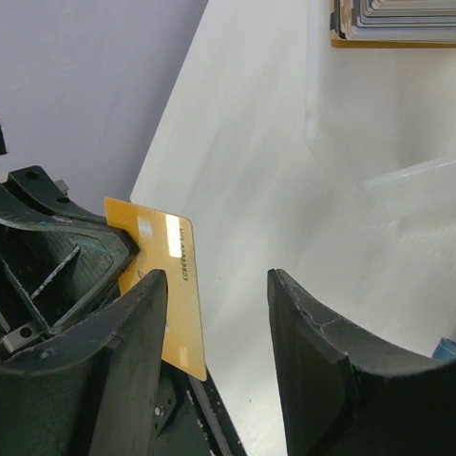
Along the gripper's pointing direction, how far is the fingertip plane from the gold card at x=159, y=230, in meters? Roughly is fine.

About 0.03 m, forward only.

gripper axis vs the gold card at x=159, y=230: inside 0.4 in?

no

